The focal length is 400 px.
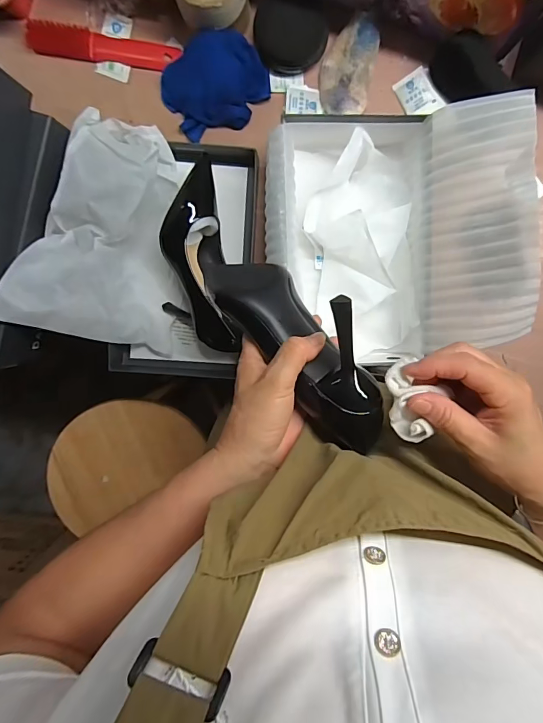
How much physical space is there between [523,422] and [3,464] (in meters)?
1.55

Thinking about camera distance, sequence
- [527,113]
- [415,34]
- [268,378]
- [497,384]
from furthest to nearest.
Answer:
1. [415,34]
2. [527,113]
3. [268,378]
4. [497,384]

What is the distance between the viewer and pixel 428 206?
1.497 ft

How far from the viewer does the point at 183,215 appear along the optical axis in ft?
1.70

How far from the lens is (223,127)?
55.3 cm

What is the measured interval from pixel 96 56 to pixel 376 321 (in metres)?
0.51

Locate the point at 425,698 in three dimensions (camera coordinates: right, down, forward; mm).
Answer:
(66, 141, 168)

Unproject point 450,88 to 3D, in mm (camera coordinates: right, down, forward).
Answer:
(238, -360, 490)

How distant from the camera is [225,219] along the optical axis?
0.55 m

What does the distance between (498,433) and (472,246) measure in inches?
9.92

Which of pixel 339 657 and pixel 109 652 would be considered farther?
pixel 109 652

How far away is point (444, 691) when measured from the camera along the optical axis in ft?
0.56

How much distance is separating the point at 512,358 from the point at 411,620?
47.8 centimetres

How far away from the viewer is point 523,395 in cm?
24.8

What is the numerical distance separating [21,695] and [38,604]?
0.225 feet

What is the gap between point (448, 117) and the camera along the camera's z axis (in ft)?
1.39

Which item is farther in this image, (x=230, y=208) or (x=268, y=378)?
(x=230, y=208)

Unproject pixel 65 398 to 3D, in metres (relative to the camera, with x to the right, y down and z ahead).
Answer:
(-0.672, 0.115, 1.465)

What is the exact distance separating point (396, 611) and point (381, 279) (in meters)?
0.39

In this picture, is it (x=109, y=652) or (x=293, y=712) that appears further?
(x=109, y=652)

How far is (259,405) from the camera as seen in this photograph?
0.29 m

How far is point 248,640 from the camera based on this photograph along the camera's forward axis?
0.19m

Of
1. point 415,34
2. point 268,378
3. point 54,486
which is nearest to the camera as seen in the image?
point 268,378
